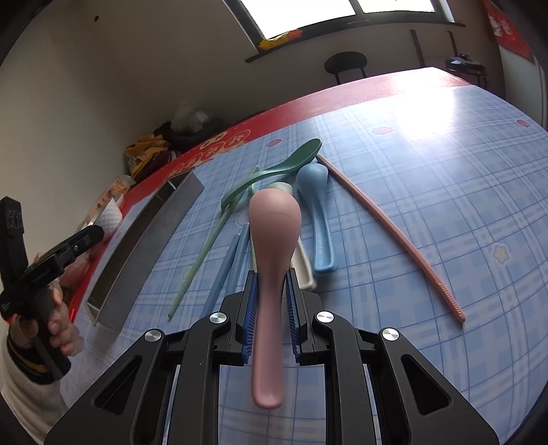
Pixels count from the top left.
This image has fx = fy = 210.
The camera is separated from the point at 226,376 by 0.12 metres.
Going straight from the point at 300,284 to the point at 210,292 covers 0.09 metres.
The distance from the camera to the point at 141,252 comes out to 0.24 metres.
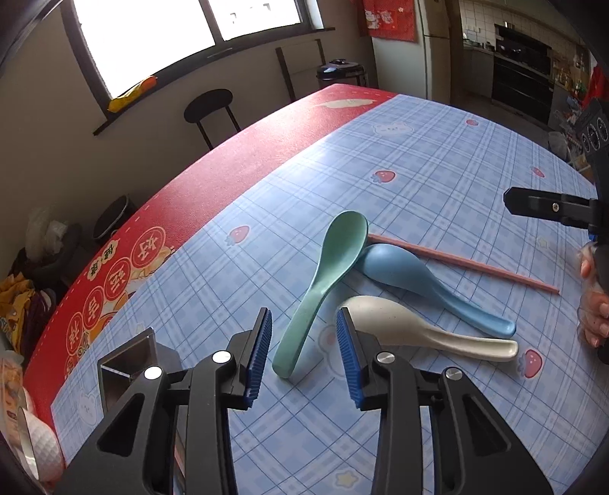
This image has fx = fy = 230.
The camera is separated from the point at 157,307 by 0.22 metres.
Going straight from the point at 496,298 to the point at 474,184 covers 0.15 metres.
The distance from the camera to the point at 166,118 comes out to 0.81 metres.
